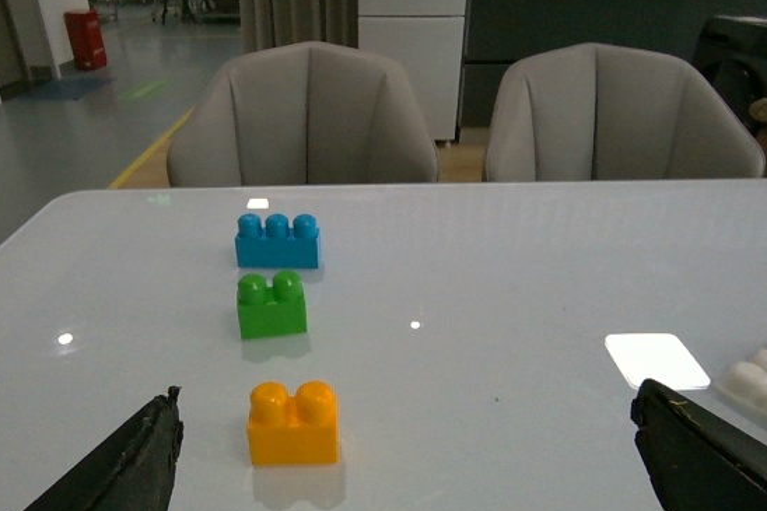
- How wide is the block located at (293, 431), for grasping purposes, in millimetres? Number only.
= 61
